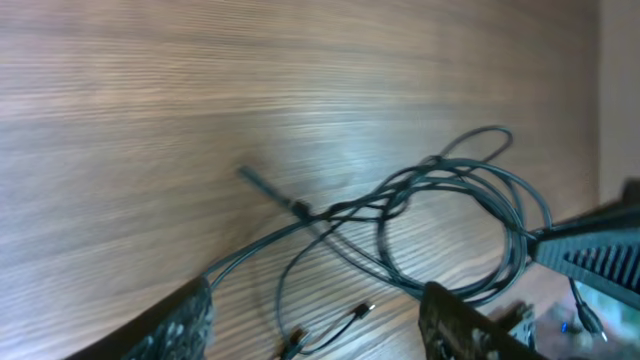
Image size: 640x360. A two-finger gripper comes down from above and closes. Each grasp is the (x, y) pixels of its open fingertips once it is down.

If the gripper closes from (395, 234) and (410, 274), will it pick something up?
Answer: No

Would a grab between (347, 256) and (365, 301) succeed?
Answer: No

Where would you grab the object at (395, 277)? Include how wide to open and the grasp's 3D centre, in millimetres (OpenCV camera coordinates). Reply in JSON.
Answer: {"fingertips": [[375, 250], [392, 293]], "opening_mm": 58, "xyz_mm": [69, 100, 352]}

